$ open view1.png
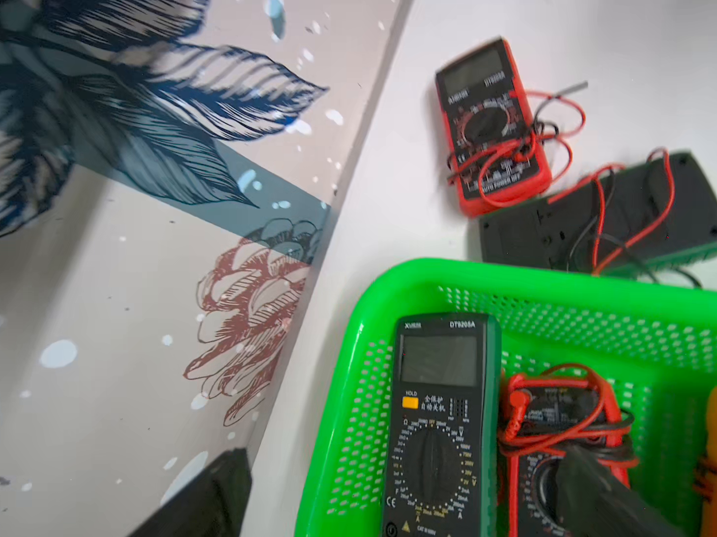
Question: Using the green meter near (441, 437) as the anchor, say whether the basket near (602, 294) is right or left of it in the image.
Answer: right

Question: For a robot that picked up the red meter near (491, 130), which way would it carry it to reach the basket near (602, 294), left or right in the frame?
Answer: right

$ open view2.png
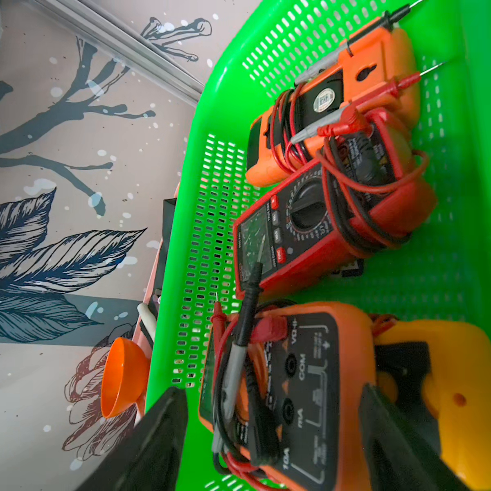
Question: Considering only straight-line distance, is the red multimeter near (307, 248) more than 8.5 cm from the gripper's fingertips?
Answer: yes

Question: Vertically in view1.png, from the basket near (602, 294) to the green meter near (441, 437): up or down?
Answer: down

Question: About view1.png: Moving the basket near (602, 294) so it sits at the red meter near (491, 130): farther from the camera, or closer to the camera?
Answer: farther

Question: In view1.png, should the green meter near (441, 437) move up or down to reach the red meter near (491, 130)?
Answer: up

